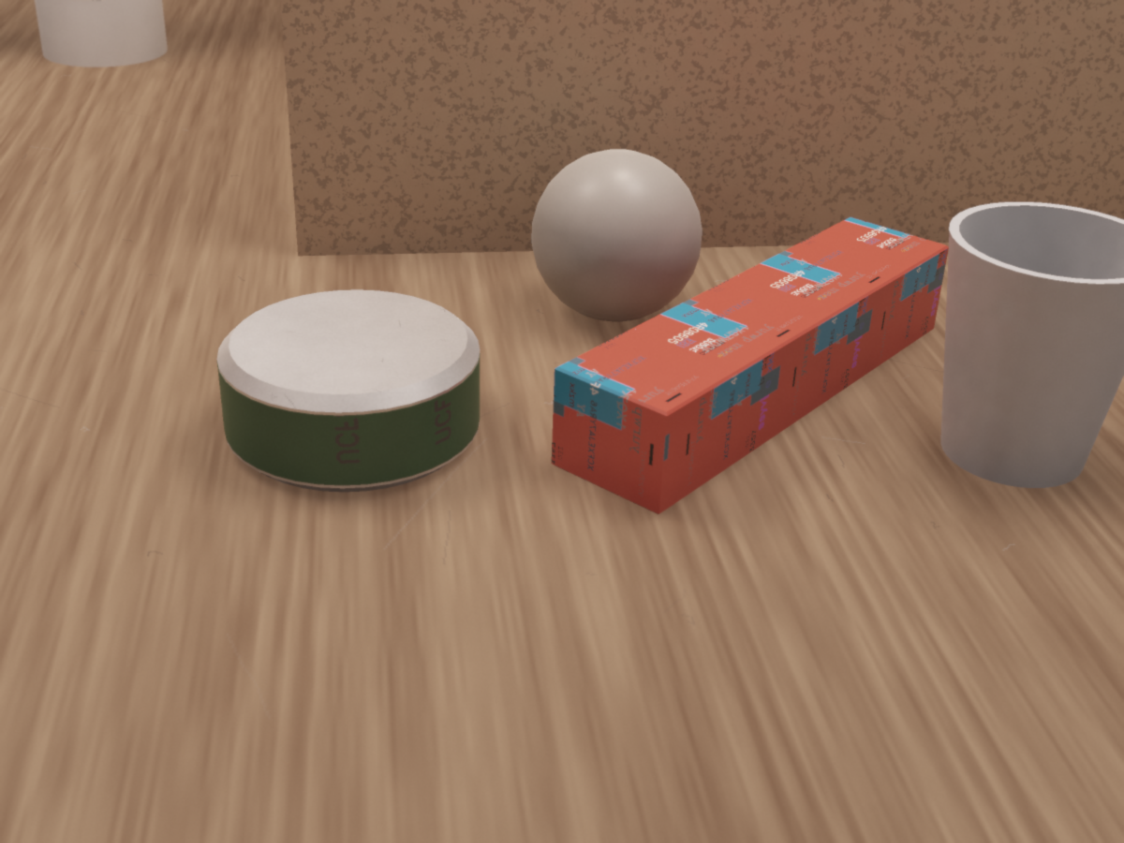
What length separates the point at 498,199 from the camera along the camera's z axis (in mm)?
591

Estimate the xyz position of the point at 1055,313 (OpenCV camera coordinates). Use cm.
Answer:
(14.7, -3.2, 40.5)

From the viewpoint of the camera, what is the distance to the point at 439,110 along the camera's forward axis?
568 millimetres

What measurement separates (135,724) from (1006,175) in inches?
17.96

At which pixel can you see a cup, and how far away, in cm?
[1030,339], 41.3 cm

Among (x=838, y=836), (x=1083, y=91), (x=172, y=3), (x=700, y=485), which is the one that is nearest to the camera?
(x=838, y=836)

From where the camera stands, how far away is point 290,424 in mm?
414

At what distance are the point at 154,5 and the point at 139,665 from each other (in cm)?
60.7

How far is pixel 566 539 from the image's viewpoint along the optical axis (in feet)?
1.346

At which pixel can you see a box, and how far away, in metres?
(742,362), 0.436 metres

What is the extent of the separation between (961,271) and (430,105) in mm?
245

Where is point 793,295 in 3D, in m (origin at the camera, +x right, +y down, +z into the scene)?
(0.082, -0.045, 0.482)

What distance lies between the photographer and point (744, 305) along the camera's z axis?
0.473 m

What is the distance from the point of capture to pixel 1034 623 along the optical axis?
38.2 cm

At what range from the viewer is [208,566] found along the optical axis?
0.392 metres

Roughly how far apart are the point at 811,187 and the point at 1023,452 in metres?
0.209

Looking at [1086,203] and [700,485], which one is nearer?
[700,485]

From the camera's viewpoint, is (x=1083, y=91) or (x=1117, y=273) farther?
(x=1083, y=91)

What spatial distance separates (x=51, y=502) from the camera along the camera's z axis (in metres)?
0.418
